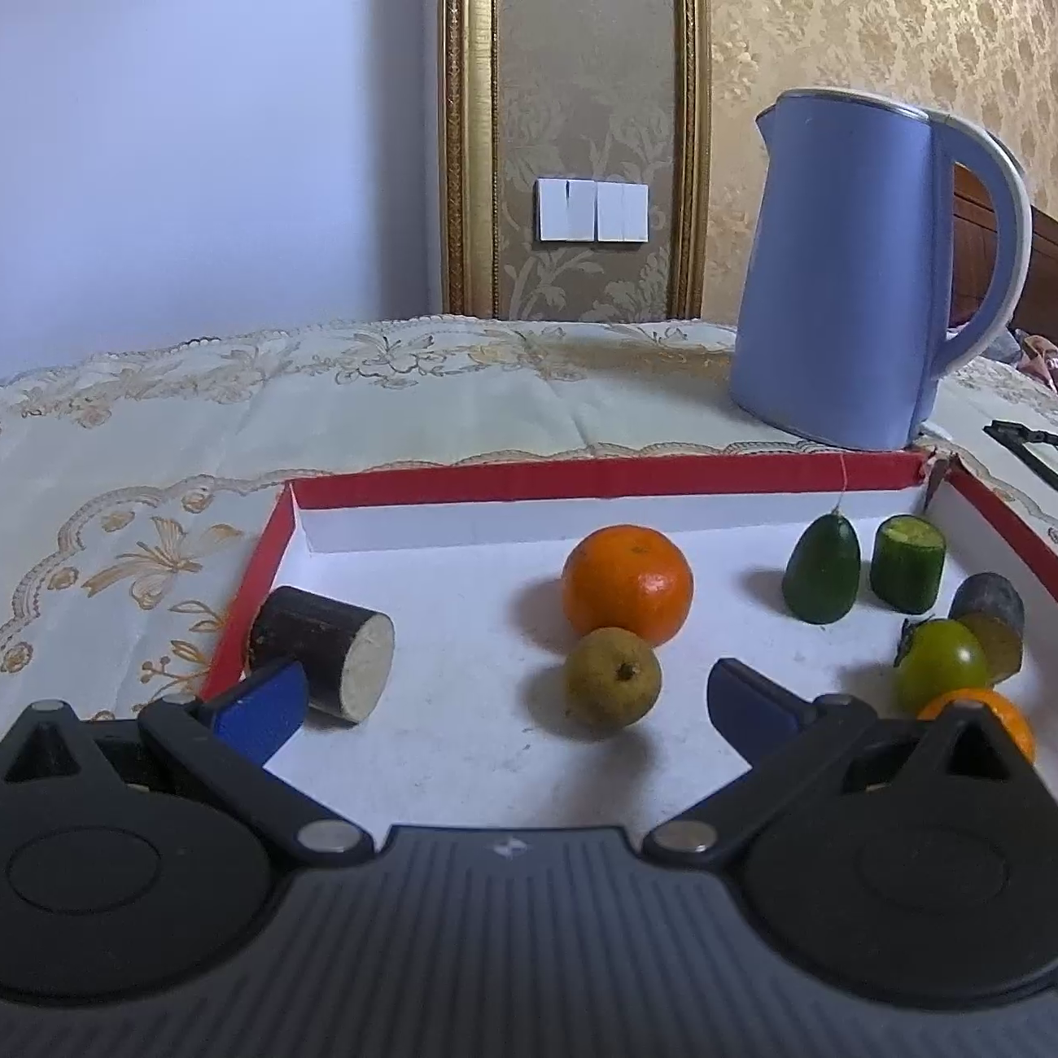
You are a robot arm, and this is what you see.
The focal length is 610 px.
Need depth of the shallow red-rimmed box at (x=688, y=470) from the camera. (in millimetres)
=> Somewhere near 248 mm.
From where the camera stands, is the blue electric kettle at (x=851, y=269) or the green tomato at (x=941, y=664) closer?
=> The green tomato is closer to the camera.
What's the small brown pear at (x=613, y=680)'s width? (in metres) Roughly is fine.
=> Around 0.03 m, I'd say.
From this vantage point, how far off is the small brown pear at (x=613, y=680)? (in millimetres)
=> Maybe 159 mm.
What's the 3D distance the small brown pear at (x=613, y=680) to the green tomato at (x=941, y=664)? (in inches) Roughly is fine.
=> Roughly 4 in.
